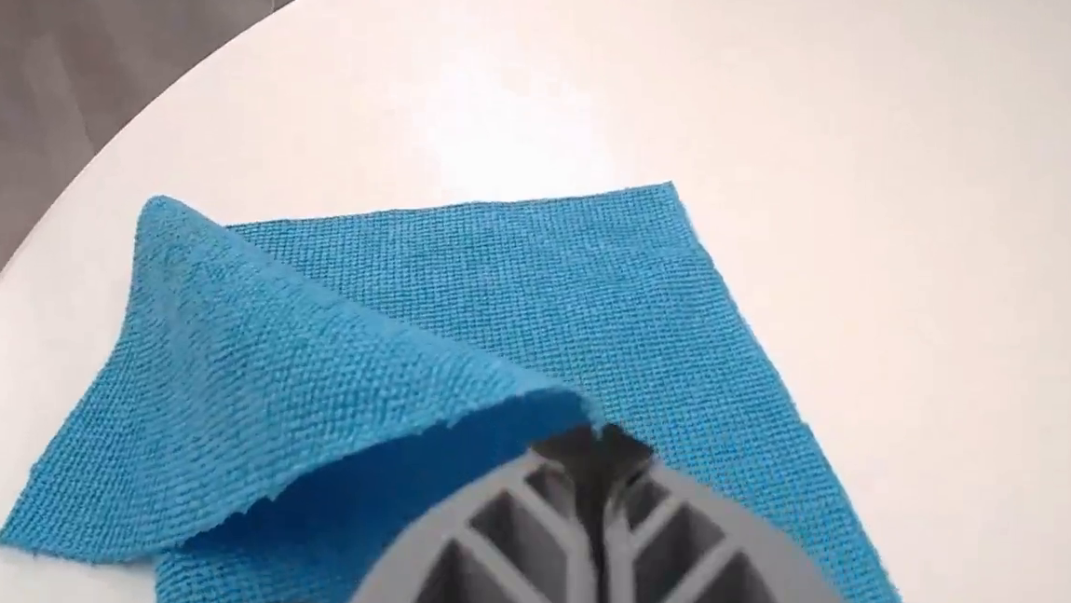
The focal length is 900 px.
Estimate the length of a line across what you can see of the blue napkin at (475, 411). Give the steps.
True size ≈ 18.3 cm
Edge pixels: (29, 479), (772, 367)
Size in pixels = √((772 - 29)² + (479 - 367)²) = 751 px
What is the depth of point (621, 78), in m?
0.366
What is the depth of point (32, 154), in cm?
160.7
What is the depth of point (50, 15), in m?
2.065
